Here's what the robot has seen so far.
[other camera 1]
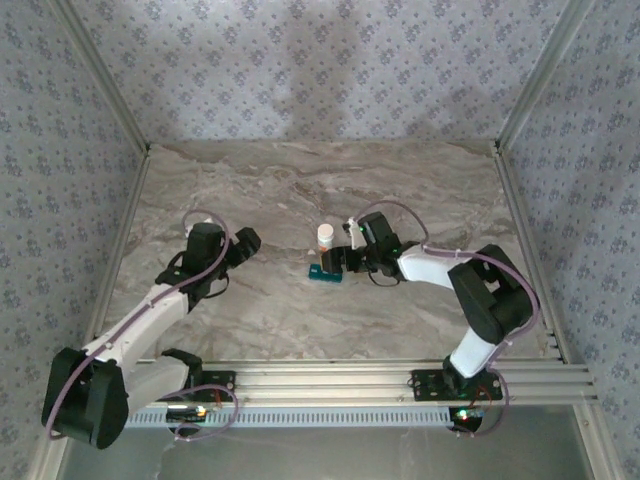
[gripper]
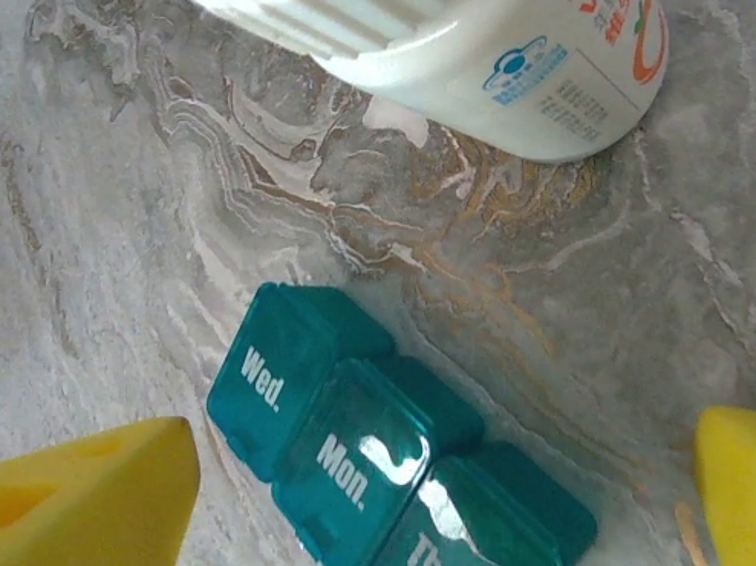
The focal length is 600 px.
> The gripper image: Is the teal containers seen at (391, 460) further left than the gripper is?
Yes
